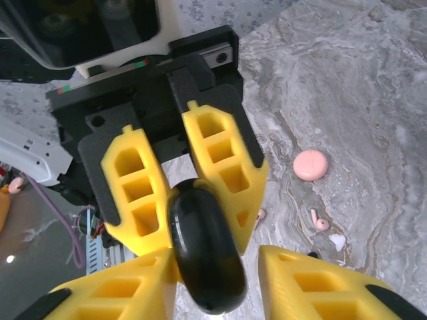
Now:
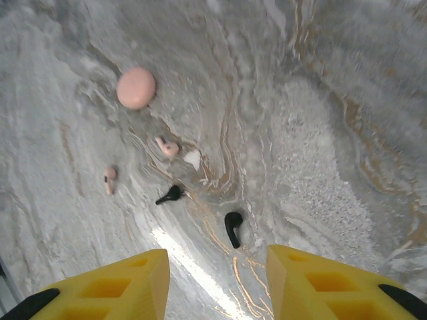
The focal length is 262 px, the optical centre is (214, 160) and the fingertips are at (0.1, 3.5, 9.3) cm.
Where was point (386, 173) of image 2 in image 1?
out of view
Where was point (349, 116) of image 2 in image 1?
out of view
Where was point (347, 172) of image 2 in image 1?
out of view
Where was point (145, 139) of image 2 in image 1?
[300, 204]
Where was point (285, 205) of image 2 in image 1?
out of view
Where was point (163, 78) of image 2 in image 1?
[334, 168]
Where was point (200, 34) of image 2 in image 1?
[380, 152]
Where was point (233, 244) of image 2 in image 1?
out of view
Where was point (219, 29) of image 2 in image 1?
[399, 157]
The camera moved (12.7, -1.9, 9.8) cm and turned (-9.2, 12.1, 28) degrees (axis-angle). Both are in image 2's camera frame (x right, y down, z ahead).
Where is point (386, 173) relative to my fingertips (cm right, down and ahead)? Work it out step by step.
Match in image 1: out of view, so can't triangulate
Depth by eye ~ 20.1 cm
Right of the camera ~ 13.4 cm
Down from the camera ~ 1.0 cm
From the fingertips = (right, down, depth) - fingertips = (13.4, 1.0, 20.1) - (0.1, 3.5, 9.3) = (13.3, -2.5, 10.8) cm
Between the fingers? no
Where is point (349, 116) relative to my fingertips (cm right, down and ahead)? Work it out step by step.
Match in image 1: out of view, so can't triangulate
Depth by eye ~ 21.8 cm
Right of the camera ~ 11.4 cm
Down from the camera ~ -3.7 cm
From the fingertips = (right, down, depth) - fingertips = (11.4, -3.7, 21.8) - (0.1, 3.5, 9.3) = (11.3, -7.2, 12.5) cm
Between the fingers? no
